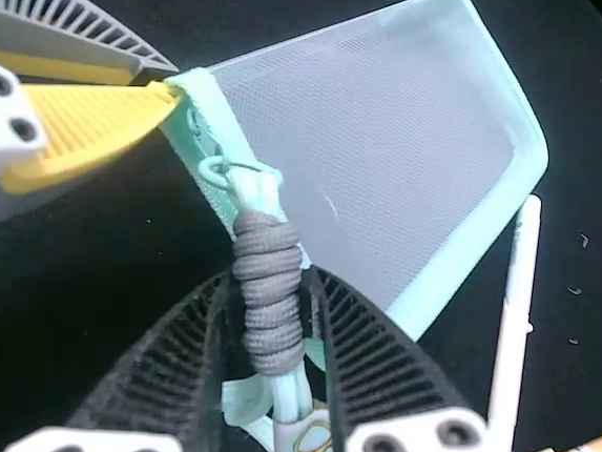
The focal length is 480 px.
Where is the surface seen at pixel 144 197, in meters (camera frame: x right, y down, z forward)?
(-0.071, -0.013, 0.217)

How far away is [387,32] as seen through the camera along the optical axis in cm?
26.2

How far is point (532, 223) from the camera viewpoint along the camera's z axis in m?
0.276

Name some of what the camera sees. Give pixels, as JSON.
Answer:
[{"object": "grey knotted cord", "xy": [262, 253]}]

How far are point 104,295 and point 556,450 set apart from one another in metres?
0.226

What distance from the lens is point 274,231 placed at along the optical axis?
0.117 meters

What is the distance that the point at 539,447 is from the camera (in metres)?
0.235

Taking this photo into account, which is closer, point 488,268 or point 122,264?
point 122,264

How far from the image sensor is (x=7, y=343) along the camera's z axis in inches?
7.24

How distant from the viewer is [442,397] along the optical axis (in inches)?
3.31

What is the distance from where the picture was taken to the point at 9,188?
0.304ft

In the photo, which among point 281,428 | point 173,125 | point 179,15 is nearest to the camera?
point 281,428

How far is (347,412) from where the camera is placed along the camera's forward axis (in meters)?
0.084

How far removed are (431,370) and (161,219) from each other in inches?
6.17

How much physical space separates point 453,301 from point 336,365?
171 mm

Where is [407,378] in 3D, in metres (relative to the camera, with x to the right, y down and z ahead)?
(0.020, 0.028, 0.089)

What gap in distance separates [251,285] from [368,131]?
0.464 feet

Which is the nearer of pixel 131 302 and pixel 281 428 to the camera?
pixel 281 428
